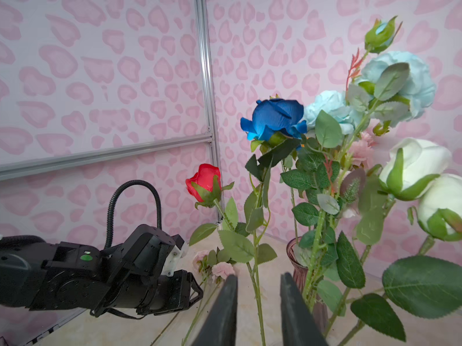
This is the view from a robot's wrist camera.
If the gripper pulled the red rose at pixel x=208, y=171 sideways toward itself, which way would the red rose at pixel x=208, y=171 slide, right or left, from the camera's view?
Right
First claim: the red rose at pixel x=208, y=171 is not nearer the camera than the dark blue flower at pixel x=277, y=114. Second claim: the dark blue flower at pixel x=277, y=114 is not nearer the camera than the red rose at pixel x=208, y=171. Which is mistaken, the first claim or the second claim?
The second claim
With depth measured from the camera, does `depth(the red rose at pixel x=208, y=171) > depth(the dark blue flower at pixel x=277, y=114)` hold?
Yes
